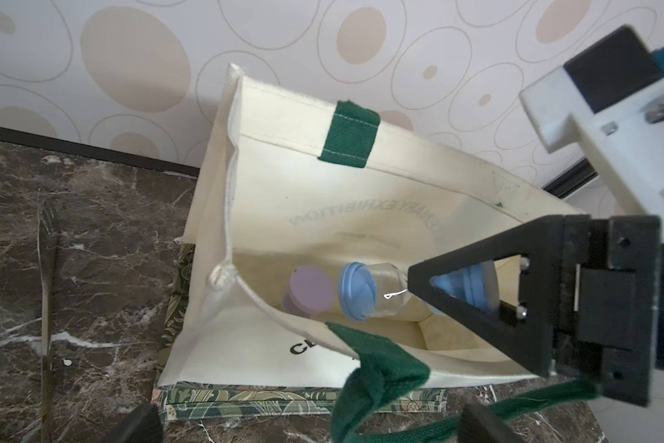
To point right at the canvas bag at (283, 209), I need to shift 0.020 meters to the left and 0.001 meters up.
